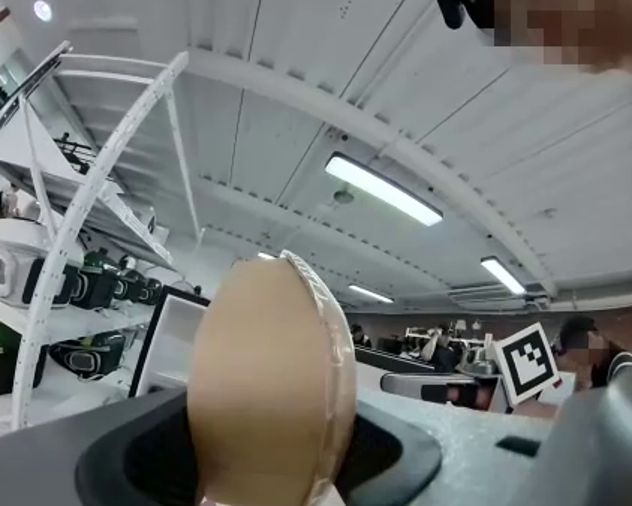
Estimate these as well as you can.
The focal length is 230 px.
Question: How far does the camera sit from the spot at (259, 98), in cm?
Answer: 168.0

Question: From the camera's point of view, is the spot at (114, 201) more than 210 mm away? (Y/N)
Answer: Y

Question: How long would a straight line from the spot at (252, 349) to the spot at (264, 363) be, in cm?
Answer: 0.7

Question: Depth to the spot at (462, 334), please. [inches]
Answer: 161.4

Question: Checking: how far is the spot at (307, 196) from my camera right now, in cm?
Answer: 298.3

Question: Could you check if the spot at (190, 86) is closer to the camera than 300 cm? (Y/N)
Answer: Y

